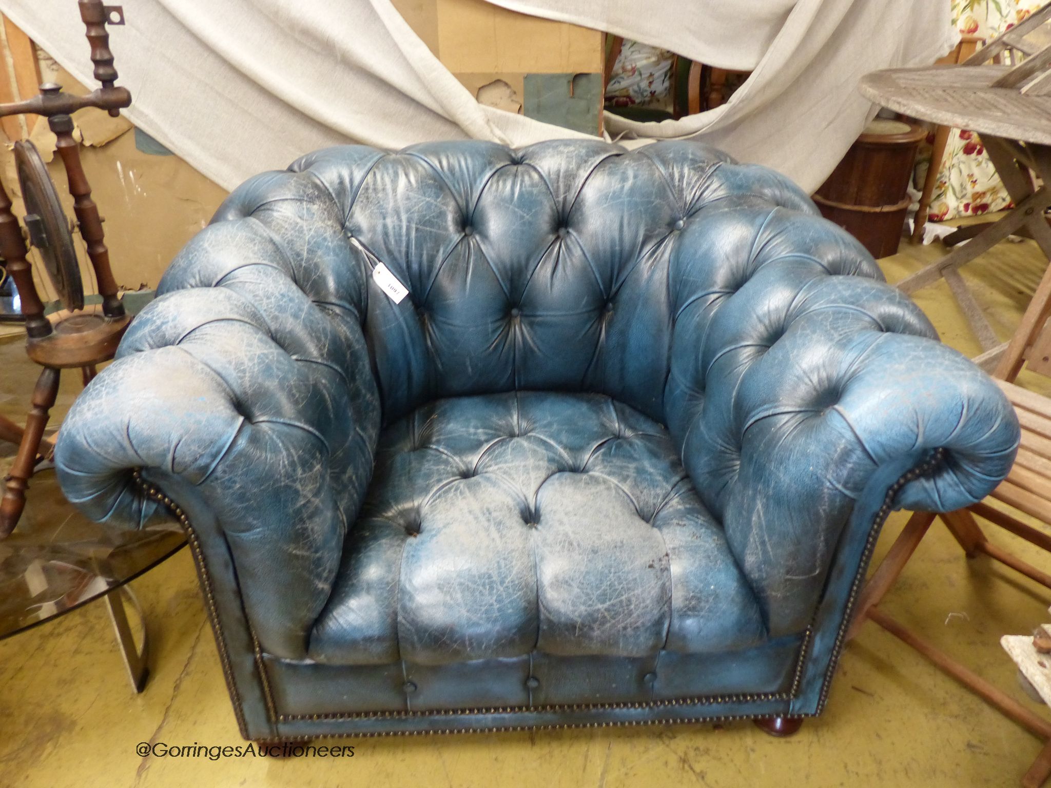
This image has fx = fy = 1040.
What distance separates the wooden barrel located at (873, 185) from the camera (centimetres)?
Estimated at 253.1 centimetres.
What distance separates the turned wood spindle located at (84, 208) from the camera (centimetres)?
Estimated at 138.1 centimetres.
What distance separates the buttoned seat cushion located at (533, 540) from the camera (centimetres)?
Estimated at 128.2 centimetres.
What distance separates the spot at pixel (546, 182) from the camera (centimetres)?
Estimated at 151.4 centimetres.
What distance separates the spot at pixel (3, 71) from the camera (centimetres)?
Estimated at 184.6 centimetres.
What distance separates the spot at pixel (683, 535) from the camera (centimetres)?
Estimated at 129.7 centimetres.
